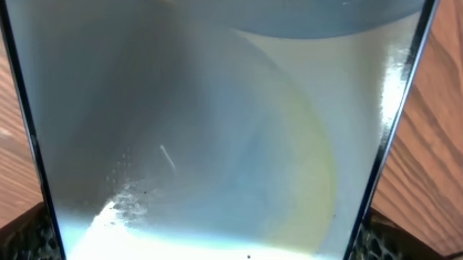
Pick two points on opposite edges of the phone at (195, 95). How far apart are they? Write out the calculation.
Actual size ≈ 7.6 cm
Edges: (19, 95), (405, 95)
Size in the image = 405 - 19 = 386 px
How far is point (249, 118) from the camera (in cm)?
7.1
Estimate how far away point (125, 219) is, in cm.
8.4
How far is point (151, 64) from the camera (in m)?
0.07
